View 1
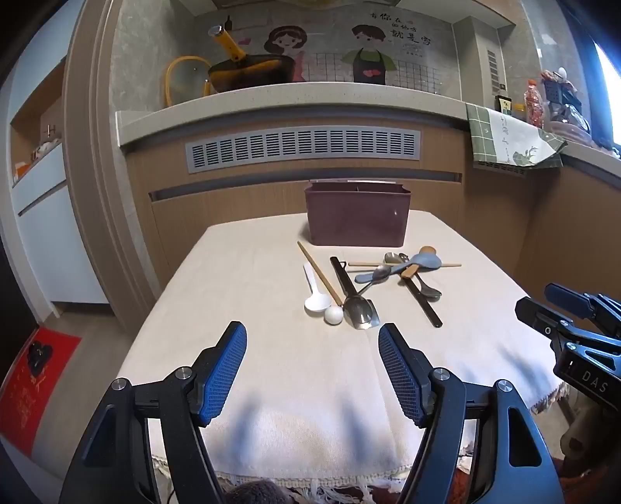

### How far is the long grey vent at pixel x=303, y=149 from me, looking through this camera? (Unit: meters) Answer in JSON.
{"answer_m": 0.521}

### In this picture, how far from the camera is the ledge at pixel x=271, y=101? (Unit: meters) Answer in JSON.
{"answer_m": 0.438}

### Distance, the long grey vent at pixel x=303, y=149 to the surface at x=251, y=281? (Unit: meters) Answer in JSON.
{"answer_m": 0.347}

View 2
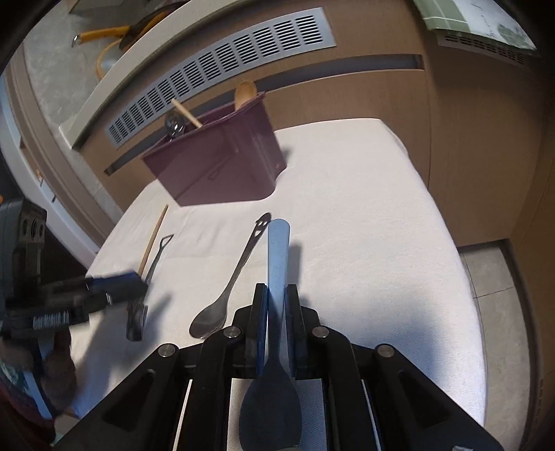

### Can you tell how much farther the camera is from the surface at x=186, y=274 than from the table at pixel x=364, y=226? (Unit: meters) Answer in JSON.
{"answer_m": 0.037}

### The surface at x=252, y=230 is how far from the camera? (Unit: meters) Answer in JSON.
{"answer_m": 0.214}

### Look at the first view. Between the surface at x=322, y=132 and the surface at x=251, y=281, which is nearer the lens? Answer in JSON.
{"answer": "surface at x=251, y=281"}

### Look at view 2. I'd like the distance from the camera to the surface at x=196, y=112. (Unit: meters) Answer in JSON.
{"answer_m": 0.369}

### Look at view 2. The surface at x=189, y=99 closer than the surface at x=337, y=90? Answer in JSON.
{"answer": false}

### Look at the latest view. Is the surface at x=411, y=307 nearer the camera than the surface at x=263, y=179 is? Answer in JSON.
{"answer": true}

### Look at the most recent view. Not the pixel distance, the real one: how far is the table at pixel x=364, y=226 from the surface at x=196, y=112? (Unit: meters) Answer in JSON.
{"answer_m": 0.399}

